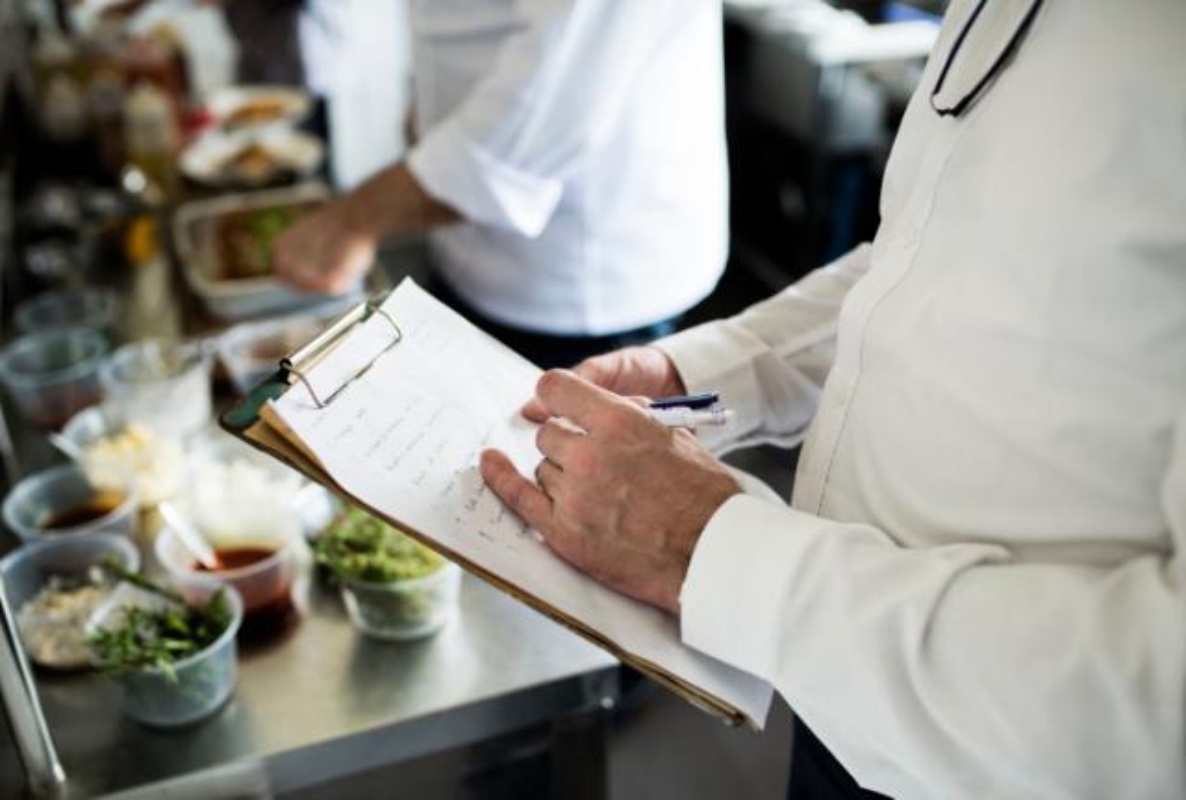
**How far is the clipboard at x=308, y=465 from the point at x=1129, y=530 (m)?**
0.386 meters

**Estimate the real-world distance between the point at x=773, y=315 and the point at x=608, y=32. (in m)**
0.284 meters

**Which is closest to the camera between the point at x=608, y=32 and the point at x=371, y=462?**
the point at x=371, y=462

